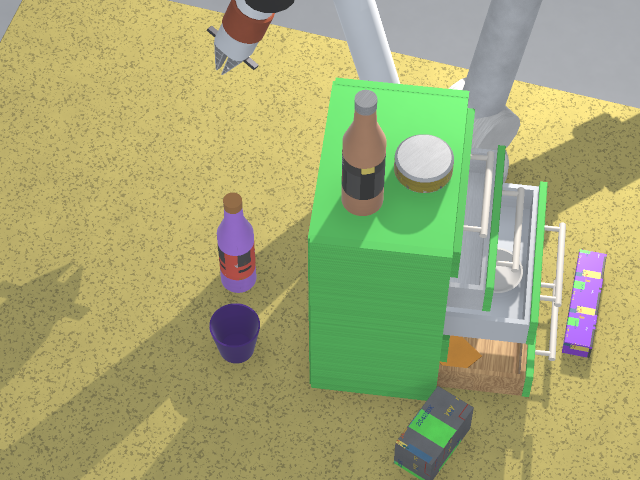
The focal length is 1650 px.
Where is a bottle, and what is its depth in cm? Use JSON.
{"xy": [363, 158], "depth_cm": 223.1}
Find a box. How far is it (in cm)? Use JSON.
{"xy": [584, 303], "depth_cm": 272.8}
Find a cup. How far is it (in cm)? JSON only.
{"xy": [235, 331], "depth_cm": 273.0}
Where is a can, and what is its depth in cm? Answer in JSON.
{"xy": [423, 163], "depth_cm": 235.4}
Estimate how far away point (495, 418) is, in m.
2.65
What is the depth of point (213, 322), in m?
2.67
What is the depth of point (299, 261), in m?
2.81
